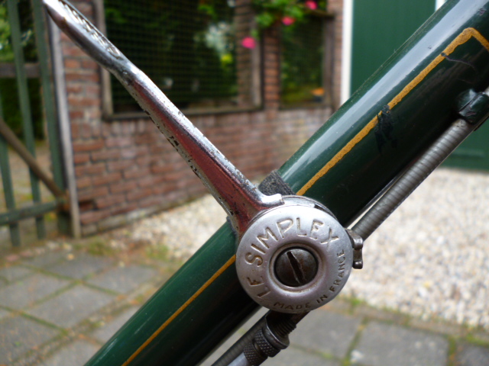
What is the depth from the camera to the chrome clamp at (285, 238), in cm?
11.2
